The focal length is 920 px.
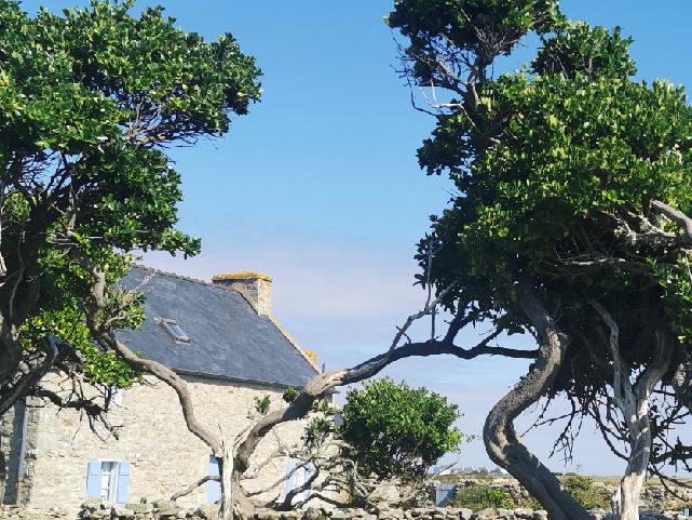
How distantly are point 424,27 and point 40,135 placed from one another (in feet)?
15.8

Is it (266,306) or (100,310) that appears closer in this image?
(100,310)

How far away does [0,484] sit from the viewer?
11636 mm

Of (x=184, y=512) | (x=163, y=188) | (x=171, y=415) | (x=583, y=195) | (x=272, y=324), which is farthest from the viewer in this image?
(x=272, y=324)

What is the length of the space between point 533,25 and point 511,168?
7.70ft

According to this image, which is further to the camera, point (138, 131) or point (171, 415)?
point (171, 415)

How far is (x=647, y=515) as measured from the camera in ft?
59.6

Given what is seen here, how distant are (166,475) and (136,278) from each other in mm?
5969

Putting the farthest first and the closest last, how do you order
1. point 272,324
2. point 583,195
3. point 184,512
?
point 272,324
point 184,512
point 583,195

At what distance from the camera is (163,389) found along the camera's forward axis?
1076 inches

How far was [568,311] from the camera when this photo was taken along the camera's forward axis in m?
10.7

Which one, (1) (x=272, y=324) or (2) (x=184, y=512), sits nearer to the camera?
(2) (x=184, y=512)

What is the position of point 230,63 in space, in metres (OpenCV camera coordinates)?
(-1.37, -2.39, 11.97)

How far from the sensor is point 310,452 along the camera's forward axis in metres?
13.1

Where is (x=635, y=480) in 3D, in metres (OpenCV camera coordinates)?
(2.96, 2.26, 9.04)

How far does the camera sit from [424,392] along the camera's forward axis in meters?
25.2

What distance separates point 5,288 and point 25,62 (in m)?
3.55

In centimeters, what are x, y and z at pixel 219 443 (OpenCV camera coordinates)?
(-143, 212, 1080)

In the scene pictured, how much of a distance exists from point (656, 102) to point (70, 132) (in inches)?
247

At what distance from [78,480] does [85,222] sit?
15.8m

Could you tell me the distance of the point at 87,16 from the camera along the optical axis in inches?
449

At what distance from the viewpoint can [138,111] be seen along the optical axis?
36.8 ft

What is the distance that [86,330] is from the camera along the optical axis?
40.6ft
